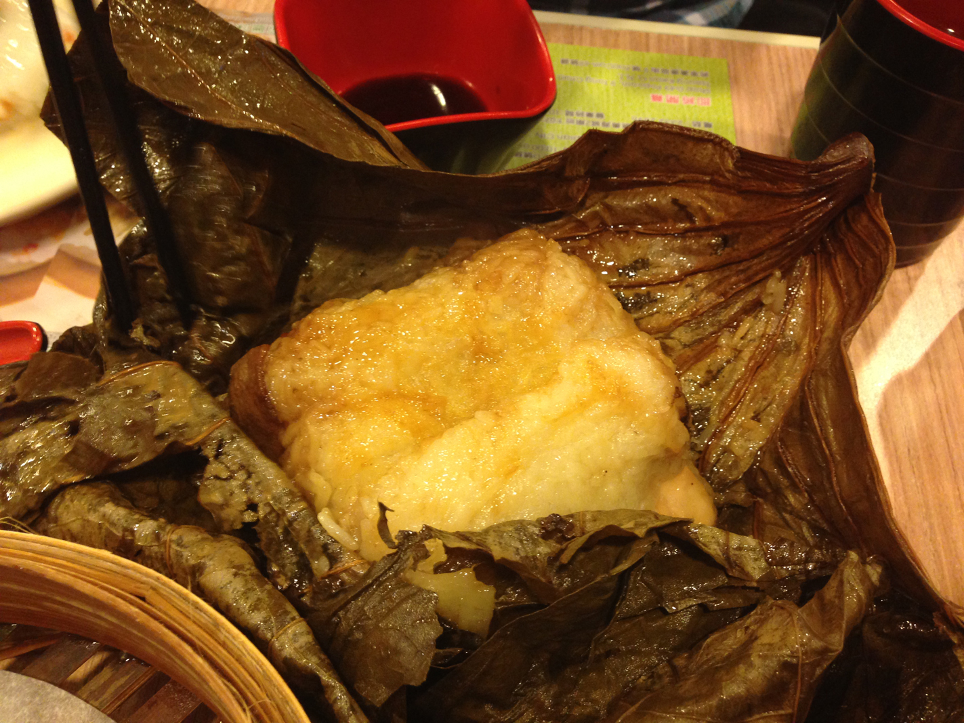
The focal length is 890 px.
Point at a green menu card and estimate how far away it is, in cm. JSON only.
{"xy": [626, 96], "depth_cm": 31.7}
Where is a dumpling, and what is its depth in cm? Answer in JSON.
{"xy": [478, 400], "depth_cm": 21.1}
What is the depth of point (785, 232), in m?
0.24
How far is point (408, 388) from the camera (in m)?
0.21
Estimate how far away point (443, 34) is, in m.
0.30
